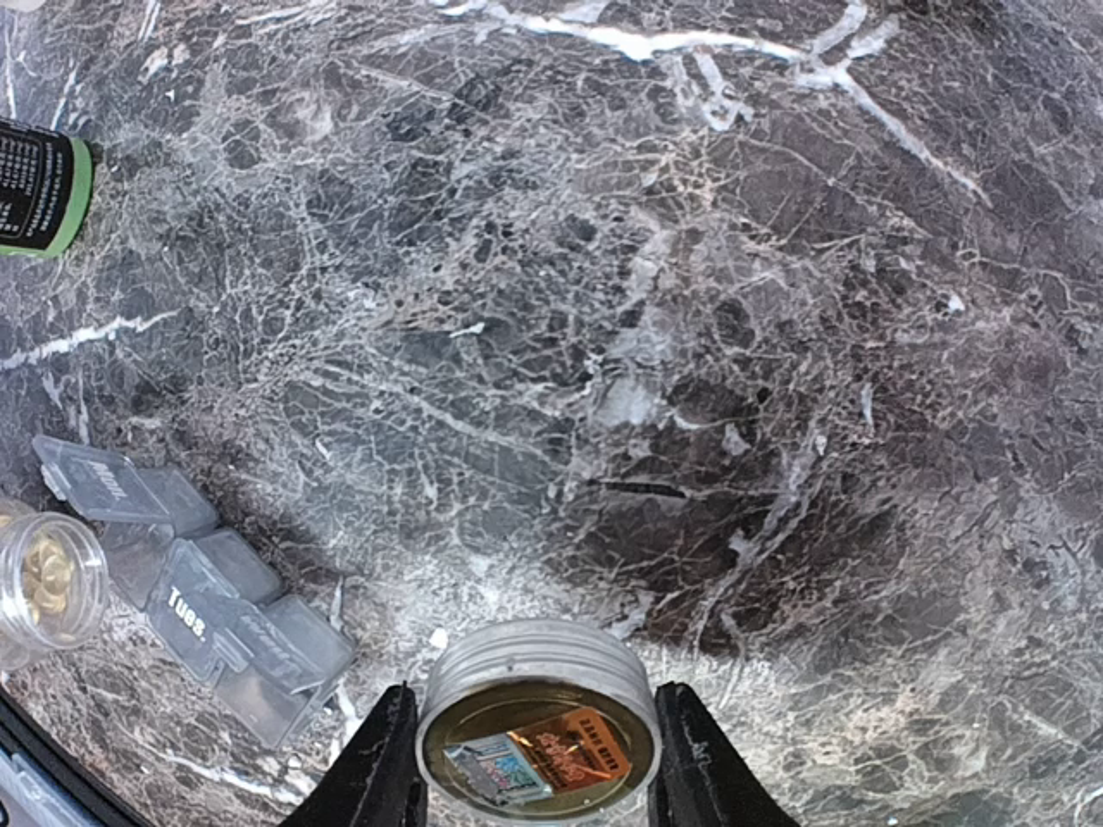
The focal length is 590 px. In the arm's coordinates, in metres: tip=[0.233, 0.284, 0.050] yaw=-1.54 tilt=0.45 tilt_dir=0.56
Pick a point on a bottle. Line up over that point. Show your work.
Bottle: at (43, 219)
Where the gripper would land: (537, 714)
Gap right in the image ≈ -0.185 m
Gap up in the image ≈ 0.118 m
Image right, in the arm's axes = (cos(yaw), sin(yaw)) = (cos(-1.54), sin(-1.54)) = (0.031, -1.000)
Image up, in the arm's axes = (-sin(yaw), cos(yaw)) = (1.000, 0.031)
Move = gap right × image right + gap up × image up = -0.185 × (0.031, -1.000) + 0.118 × (1.000, 0.031) = (0.112, 0.189) m
New position = tip + move = (0.233, 0.284) + (0.112, 0.189) = (0.345, 0.473) m
Distance to move = √(0.112² + 0.189²) = 0.220 m
Already lined up (within 0.02 m)? 0.220 ≥ 0.02, so no
